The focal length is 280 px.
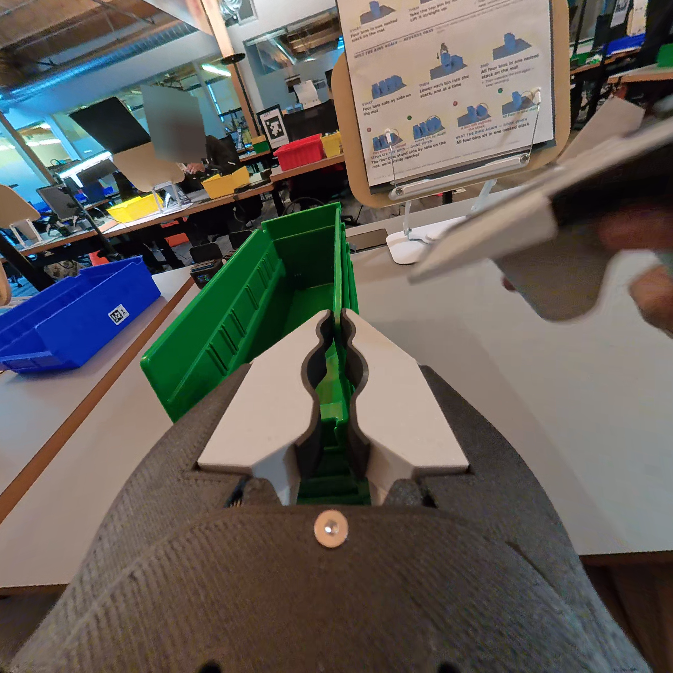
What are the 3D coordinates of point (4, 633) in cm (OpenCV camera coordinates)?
(-39.8, 35.6, 33.8)

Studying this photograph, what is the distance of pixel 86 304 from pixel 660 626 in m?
0.84

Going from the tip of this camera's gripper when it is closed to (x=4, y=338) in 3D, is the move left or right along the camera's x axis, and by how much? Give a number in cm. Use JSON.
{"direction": "left", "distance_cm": 68.8}

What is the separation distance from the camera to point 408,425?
7.4cm

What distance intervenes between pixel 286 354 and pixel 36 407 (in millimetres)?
631

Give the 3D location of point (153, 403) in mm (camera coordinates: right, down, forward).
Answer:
(-275, 100, 423)

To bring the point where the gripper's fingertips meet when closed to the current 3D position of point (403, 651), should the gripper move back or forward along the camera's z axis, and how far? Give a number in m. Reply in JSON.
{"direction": "back", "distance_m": 0.115}

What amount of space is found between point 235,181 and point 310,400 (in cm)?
204.3

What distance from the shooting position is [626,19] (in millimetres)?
2908

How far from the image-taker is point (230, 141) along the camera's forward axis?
2425 mm

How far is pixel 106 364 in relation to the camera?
20.81 inches

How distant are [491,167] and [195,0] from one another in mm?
7009

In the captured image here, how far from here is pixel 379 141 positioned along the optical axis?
454mm

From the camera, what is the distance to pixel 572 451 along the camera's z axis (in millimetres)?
242

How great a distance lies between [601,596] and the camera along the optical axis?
0.696 feet

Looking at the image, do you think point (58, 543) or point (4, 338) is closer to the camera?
point (58, 543)

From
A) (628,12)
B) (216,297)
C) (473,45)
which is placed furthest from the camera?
(628,12)

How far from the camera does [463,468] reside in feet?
0.21

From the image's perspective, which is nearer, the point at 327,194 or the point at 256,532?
the point at 256,532

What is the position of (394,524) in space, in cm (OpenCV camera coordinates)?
(1.0, 3.4, 5.1)

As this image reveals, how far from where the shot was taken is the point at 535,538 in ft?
0.17

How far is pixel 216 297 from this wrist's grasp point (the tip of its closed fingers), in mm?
124

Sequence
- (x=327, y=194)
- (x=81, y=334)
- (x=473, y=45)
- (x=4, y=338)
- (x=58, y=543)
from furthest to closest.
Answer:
(x=327, y=194) > (x=4, y=338) > (x=81, y=334) > (x=473, y=45) > (x=58, y=543)

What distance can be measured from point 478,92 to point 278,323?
45.8 centimetres

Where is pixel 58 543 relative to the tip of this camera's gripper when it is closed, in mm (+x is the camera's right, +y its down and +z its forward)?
(-285, 227, 137)

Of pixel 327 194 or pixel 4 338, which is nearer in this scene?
pixel 4 338

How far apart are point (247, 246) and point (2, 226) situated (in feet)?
9.17
